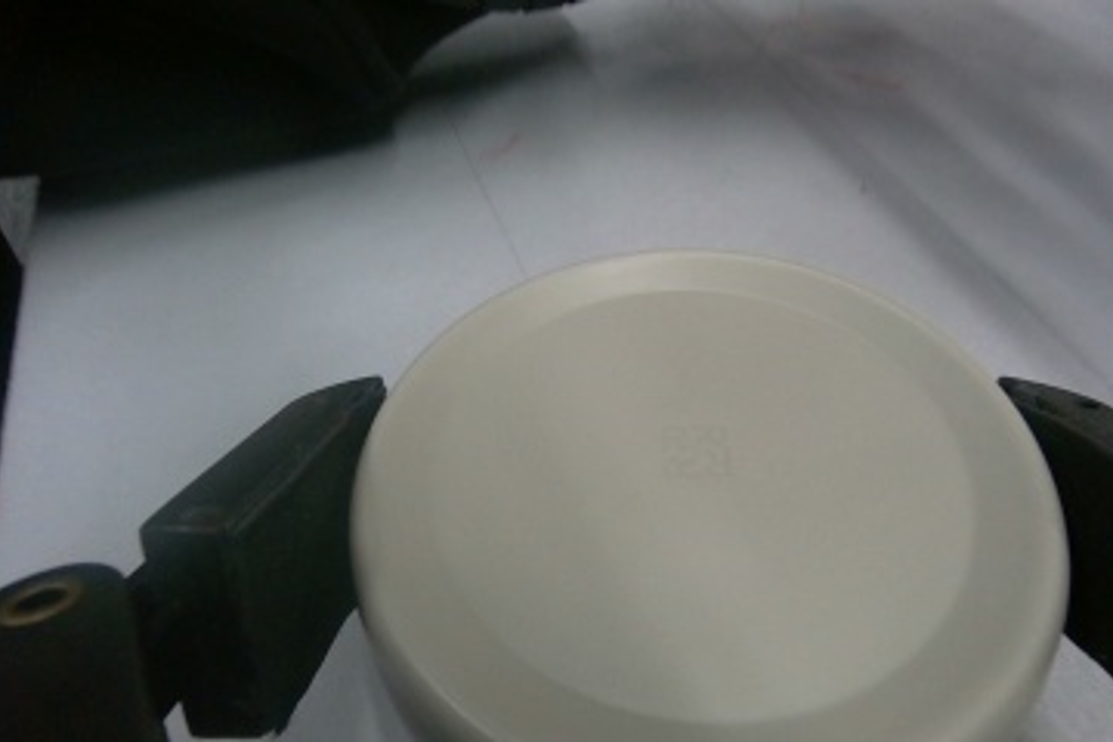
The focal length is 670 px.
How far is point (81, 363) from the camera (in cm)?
14.0
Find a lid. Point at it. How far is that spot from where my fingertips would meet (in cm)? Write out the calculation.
Where the fingertips would meet: pixel (676, 409), depth ≈ 11.2 cm
Lid: pixel (709, 517), depth ≈ 7.0 cm
Ahead = object depth - fingertip depth = 7.0 - 11.2 = -4.2 cm
Right of the fingertips ≈ 0.0 cm
Down from the fingertips ≈ 0.9 cm
Distance = sqrt(ahead^2 + right^2 + down^2) = sqrt((-4.2)^2 + 0.0^2 + 0.9^2) = 4.3 cm
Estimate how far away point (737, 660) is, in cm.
6.0
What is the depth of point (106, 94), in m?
0.167
